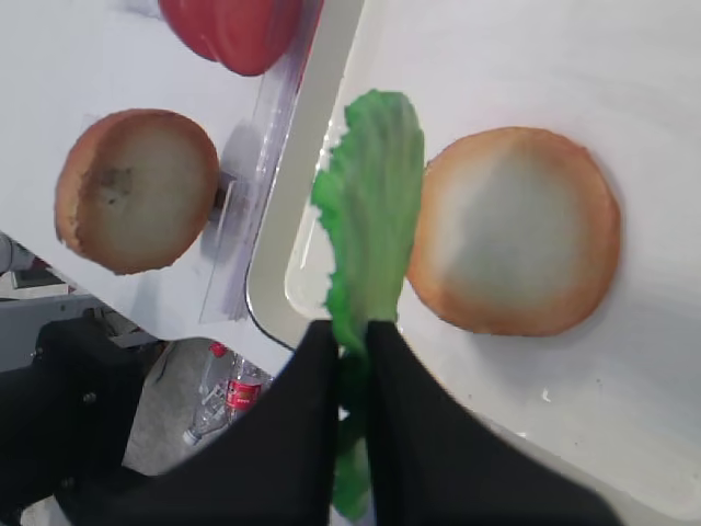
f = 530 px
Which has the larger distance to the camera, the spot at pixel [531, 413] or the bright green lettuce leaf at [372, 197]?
the spot at pixel [531, 413]
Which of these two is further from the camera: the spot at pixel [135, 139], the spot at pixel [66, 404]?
The farther one is the spot at pixel [66, 404].
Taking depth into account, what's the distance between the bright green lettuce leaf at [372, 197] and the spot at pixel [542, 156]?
Approximately 13.2 centimeters.
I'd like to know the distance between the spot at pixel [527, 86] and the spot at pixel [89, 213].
Approximately 21.9 centimeters.
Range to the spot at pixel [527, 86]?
The spot at pixel [527, 86] sits about 25.1 centimeters away.
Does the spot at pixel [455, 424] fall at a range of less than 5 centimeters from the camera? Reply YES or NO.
NO
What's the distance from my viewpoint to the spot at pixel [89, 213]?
The camera is 26.4 centimeters from the spot at pixel [89, 213].
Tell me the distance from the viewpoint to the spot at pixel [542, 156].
Close to 23.2 centimeters.
